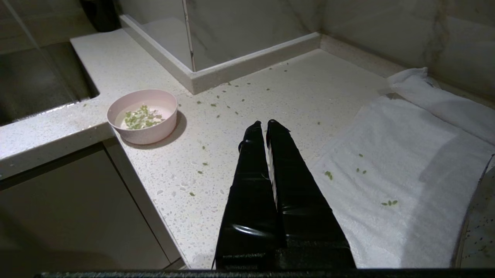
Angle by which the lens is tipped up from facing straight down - 45°
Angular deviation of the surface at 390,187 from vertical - 86°
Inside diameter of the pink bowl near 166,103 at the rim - 114mm
